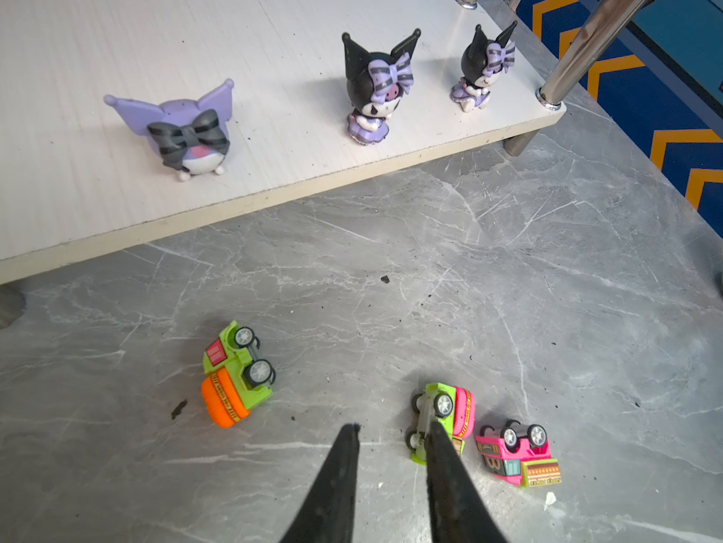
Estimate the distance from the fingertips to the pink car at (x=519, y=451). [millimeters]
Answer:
Estimated at 151 mm.
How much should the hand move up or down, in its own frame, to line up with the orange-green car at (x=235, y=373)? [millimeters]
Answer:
Move the gripper 44 mm down.
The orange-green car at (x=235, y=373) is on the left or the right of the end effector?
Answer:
left
